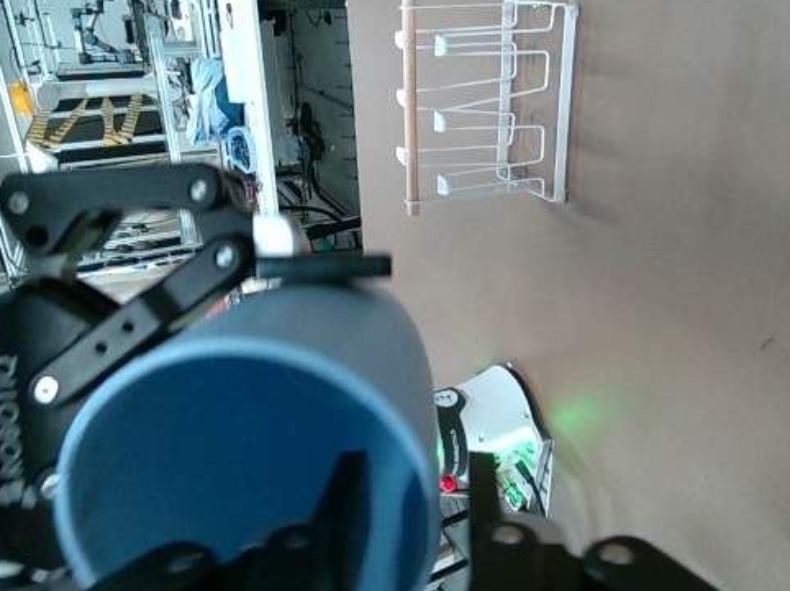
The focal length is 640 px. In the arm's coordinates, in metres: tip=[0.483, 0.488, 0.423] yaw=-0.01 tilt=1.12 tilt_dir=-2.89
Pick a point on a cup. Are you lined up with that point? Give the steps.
Cup: at (240, 482)
Spot straight below the gripper: (414, 485)
Offset right in the picture ≈ -0.030 m
Offset up in the picture ≈ -0.005 m
Picture right, in the arm's axes = (cos(yaw), sin(yaw)) = (cos(-0.01), sin(-0.01)) = (1.000, -0.010)
Picture up, in the arm's axes = (-sin(yaw), cos(yaw)) = (0.010, 1.000)
Move = offset right × picture right + offset up × picture up = -0.030 × (1.000, -0.010) + (-0.005) × (0.010, 1.000) = (-0.030, -0.005) m
Target = tip + move = (0.483, 0.488) + (-0.030, -0.005) = (0.453, 0.483) m
Length of the move = √((-0.030)² + (-0.005)²) = 0.030 m
Lined up (within 0.02 m)? 0.030 ≥ 0.02, so no
